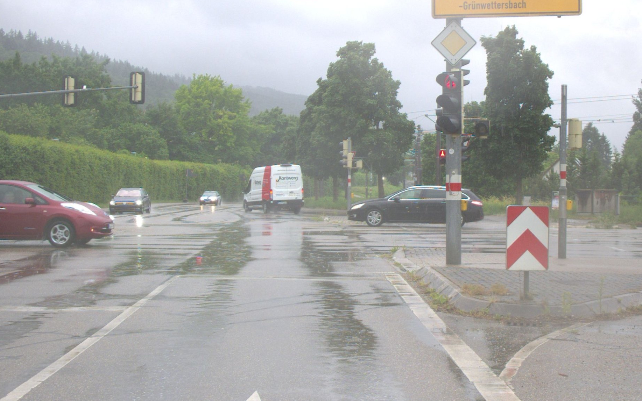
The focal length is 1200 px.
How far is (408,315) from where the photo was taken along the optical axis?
14044 millimetres

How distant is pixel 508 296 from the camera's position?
1413 centimetres

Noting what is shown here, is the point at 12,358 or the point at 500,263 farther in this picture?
the point at 500,263

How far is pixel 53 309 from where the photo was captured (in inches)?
547

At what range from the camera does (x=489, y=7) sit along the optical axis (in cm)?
2097

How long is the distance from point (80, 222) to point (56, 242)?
2.30 ft

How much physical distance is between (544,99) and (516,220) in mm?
46139

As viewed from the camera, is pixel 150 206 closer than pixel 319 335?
No

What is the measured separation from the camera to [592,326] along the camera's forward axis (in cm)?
1343

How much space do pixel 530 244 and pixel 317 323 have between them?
277cm

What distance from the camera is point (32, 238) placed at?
27.4 metres

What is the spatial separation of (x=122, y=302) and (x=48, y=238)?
13.1 meters

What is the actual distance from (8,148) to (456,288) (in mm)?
51936

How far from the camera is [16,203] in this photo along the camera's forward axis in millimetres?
27311

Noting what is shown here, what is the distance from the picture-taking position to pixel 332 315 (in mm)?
13833

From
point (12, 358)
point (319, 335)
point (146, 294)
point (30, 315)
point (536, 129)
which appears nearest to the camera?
point (12, 358)

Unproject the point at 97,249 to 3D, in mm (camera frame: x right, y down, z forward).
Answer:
(-4760, 1033, 25470)

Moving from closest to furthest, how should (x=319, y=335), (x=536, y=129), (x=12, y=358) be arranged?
(x=12, y=358)
(x=319, y=335)
(x=536, y=129)

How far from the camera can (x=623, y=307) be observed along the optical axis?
46.0 ft

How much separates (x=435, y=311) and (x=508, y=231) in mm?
1252

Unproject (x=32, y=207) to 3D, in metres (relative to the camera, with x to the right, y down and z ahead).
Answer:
(-6.58, 0.15, 27.26)

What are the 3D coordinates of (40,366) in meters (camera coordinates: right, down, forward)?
(-2.27, 1.33, 9.69)

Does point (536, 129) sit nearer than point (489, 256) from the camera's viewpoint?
No
